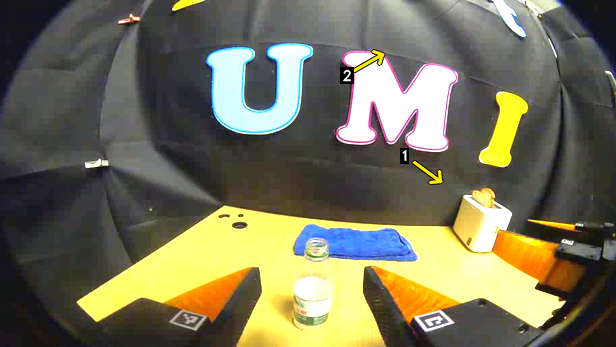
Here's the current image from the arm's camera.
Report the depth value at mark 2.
51.0 centimeters

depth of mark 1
64.8 centimeters

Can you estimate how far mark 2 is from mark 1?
50.8 centimeters

